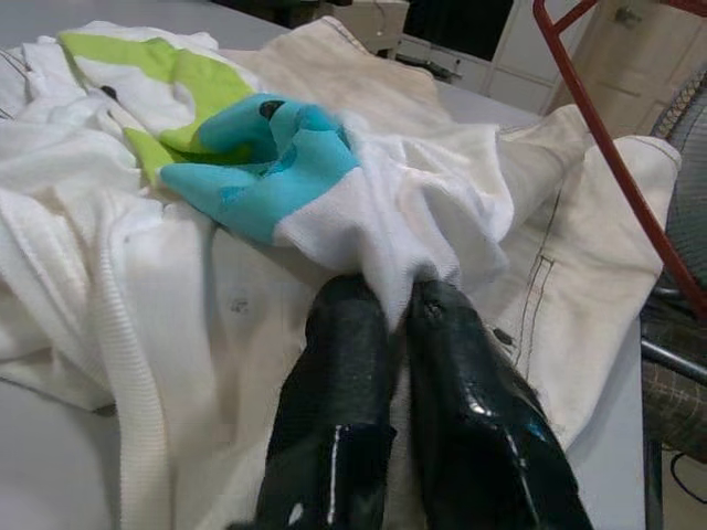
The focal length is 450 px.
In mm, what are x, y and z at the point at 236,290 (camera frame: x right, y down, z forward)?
(-31, 6, 114)

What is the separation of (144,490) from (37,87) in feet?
0.77

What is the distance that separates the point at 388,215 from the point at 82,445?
0.09 m

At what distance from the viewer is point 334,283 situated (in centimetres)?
8.6

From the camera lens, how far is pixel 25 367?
12.4 cm

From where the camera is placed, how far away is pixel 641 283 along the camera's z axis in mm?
243

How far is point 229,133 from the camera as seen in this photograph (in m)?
0.15

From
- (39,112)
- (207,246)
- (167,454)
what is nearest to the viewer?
(167,454)

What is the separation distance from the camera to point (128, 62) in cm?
27.4

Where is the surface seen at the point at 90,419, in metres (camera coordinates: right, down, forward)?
(-0.066, 0.037, 0.110)

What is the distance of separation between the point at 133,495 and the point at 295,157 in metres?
0.08

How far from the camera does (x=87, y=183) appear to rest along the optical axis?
0.477 ft

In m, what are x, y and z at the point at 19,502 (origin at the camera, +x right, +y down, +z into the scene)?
(-0.074, 0.052, 0.098)

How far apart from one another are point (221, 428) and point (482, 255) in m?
0.08

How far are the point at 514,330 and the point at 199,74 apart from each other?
0.23 meters

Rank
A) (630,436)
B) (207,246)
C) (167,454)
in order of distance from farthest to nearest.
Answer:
1. (630,436)
2. (207,246)
3. (167,454)

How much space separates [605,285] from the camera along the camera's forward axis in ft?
0.80

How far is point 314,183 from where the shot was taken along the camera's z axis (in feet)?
0.32

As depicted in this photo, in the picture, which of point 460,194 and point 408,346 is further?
point 460,194

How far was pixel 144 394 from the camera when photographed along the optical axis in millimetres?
100

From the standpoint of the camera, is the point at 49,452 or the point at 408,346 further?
the point at 49,452

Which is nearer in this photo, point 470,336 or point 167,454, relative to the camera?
point 470,336

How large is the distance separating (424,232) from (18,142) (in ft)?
0.51
